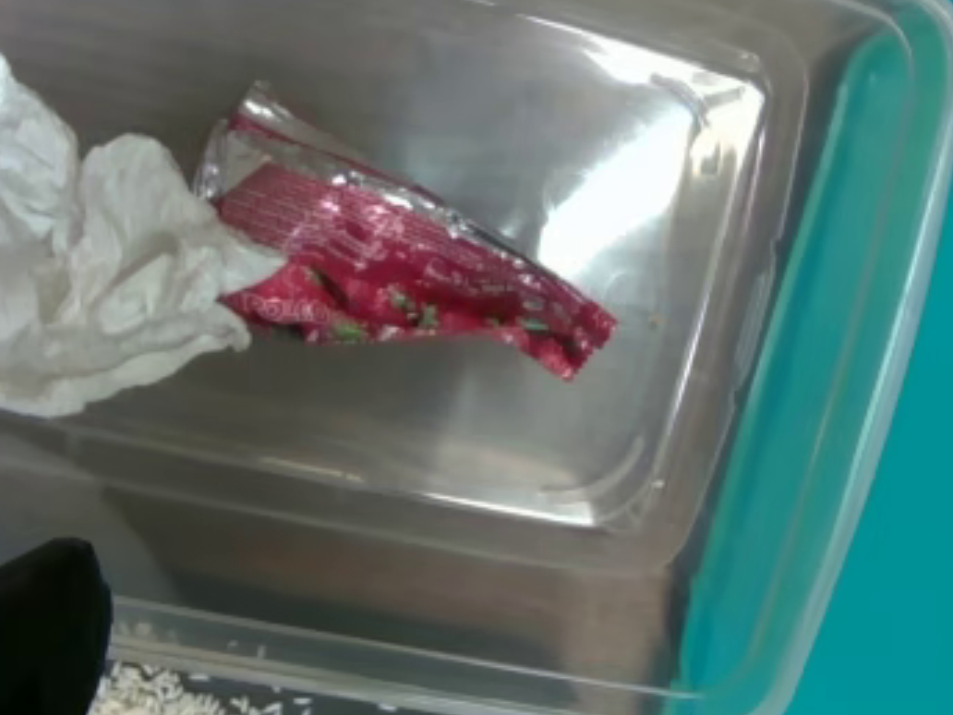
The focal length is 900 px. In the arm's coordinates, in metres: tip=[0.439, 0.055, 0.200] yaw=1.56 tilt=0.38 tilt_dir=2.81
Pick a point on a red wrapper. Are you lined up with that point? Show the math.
Red wrapper: pixel (400, 272)
Going straight down, the gripper lands at: (462, 332)
Offset right in the picture ≈ -0.018 m
Offset up in the picture ≈ 0.018 m
Picture right, in the arm's axes = (cos(yaw), sin(yaw)) = (cos(1.56), sin(1.56)) = (0.011, 1.000)
Picture up, in the arm's axes = (-sin(yaw), cos(yaw)) = (-1.000, 0.011)
Move = offset right * picture right + offset up * picture up = -0.018 * (0.011, 1.000) + 0.018 * (-1.000, 0.011) = (-0.018, -0.018) m
Goal = tip + move = (0.439, 0.055) + (-0.018, -0.018) = (0.421, 0.037) m
Distance to move = sqrt((-0.018)^2 + (-0.018)^2) = 0.025 m
Lined up (within 0.02 m)? 0.025 >= 0.02, so no
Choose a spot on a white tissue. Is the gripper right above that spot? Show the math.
White tissue: pixel (103, 259)
Going straight down, the gripper lands at: (462, 332)
Offset right in the picture ≈ -0.096 m
Offset up in the picture ≈ 0.022 m
Picture right, in the arm's axes = (cos(yaw), sin(yaw)) = (cos(1.56), sin(1.56)) = (0.011, 1.000)
Picture up, in the arm's axes = (-sin(yaw), cos(yaw)) = (-1.000, 0.011)
Move = offset right * picture right + offset up * picture up = -0.096 * (0.011, 1.000) + 0.022 * (-1.000, 0.011) = (-0.023, -0.096) m
Goal = tip + move = (0.439, 0.055) + (-0.023, -0.096) = (0.416, -0.041) m
Distance to move = sqrt((-0.023)^2 + (-0.096)^2) = 0.099 m
Lined up (within 0.02 m)? 0.099 >= 0.02, so no
